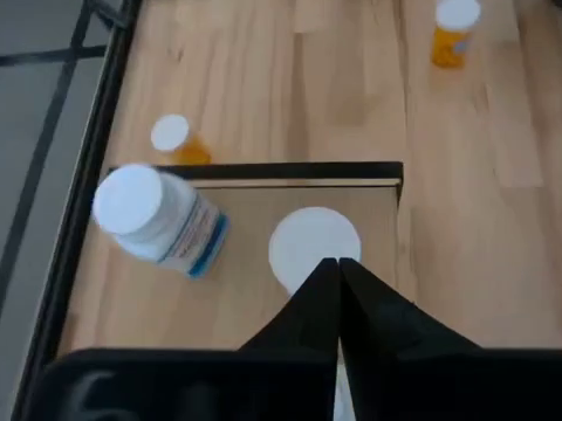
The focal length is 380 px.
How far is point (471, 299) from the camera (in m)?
0.362
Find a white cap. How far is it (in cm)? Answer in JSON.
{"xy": [171, 129], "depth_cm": 41.1}
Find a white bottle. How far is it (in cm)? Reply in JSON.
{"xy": [163, 222], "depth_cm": 19.3}
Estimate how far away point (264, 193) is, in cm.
27.1
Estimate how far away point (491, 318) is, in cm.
35.4
